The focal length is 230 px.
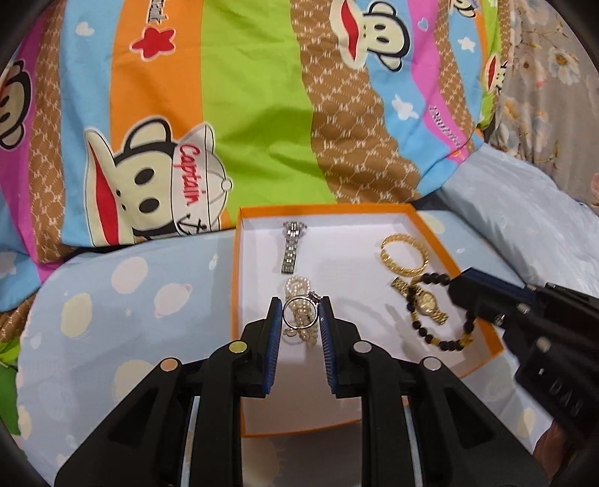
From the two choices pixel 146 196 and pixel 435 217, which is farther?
pixel 435 217

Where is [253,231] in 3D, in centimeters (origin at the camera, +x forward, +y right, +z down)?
(24.4, -4.9, -1.2)

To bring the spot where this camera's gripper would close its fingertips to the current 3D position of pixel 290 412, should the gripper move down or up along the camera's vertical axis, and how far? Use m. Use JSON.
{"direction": "down", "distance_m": 0.076}

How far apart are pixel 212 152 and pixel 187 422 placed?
0.285 metres

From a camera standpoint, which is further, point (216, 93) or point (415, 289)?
point (216, 93)

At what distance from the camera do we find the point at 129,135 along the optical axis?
8.00 inches

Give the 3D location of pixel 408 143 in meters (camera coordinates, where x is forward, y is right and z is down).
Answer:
(0.336, 0.185, -0.169)

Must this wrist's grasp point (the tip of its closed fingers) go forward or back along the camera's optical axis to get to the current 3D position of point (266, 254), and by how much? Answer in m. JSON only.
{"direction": "forward", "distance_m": 0.094}

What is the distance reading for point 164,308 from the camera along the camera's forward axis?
16.9 centimetres

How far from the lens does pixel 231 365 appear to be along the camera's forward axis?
0.223ft

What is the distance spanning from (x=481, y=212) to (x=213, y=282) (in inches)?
14.54

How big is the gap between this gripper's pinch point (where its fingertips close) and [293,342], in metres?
0.051

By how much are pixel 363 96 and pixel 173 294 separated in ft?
1.244

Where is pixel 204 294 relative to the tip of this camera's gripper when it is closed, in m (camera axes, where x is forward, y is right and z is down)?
(0.054, -0.081, 0.009)

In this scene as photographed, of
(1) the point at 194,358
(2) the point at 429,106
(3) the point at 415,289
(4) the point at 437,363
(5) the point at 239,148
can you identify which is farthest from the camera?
(2) the point at 429,106

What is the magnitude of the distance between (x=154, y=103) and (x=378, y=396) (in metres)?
0.342

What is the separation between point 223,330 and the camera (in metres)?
0.162

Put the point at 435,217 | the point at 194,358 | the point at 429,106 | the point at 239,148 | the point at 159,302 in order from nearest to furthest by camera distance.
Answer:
the point at 194,358
the point at 159,302
the point at 239,148
the point at 435,217
the point at 429,106

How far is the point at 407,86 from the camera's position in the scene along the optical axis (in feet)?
1.164

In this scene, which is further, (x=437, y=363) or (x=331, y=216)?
(x=331, y=216)

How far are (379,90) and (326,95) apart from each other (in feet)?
0.415

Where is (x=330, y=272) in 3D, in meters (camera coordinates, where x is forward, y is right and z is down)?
(0.215, 0.030, 0.028)

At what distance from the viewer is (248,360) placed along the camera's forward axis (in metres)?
0.075

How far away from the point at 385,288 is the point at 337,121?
0.241m

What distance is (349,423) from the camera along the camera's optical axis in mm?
115

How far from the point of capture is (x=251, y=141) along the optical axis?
280 millimetres

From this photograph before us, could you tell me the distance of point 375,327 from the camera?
6.85 inches
